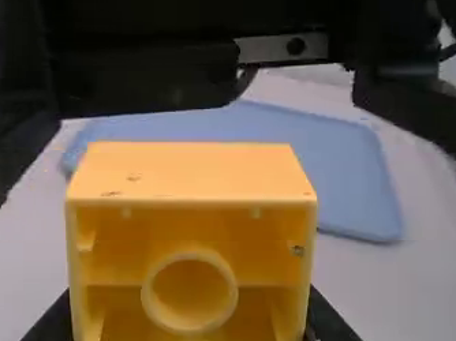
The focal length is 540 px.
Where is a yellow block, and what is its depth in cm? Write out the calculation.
Location: (193, 172)
Endpoints: (70, 289), (310, 289)
Size in the image = 310 - 70 = 240 px
Physical size ≈ 3.3 cm
Distance from the camera = focal length · physical size / size in the image = 540 · 3.3 / 240 = 7.4 cm
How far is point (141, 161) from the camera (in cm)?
8.4
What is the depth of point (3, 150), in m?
0.085
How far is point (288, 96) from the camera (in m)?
0.885
